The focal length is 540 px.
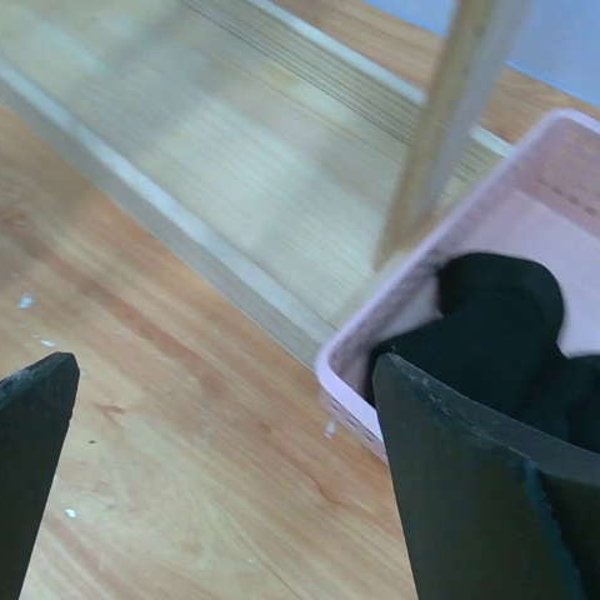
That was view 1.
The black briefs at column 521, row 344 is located 254 millimetres from the end effector's fingertips.
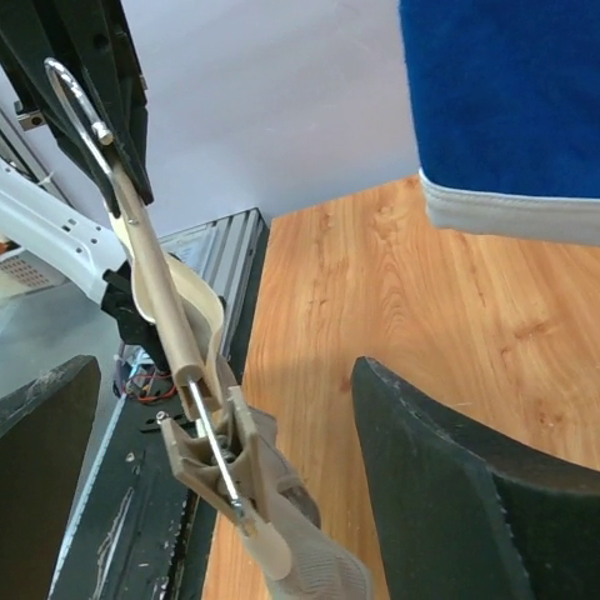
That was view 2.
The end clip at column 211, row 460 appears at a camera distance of 164 millimetres.
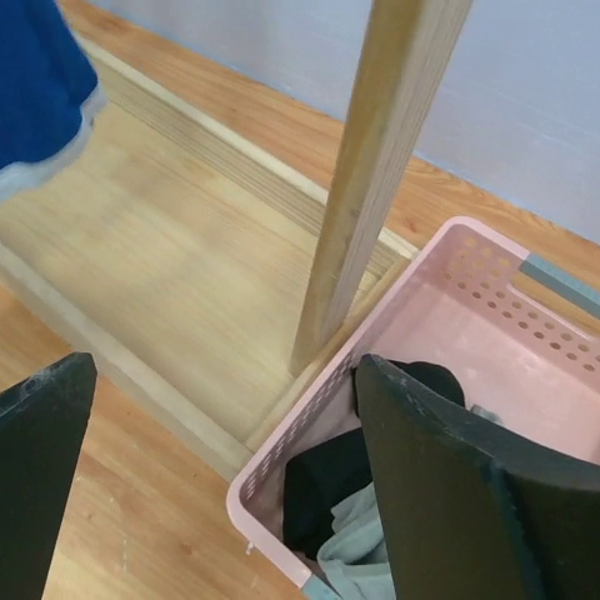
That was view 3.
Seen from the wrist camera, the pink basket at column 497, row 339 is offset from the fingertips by 222 millimetres to the right.
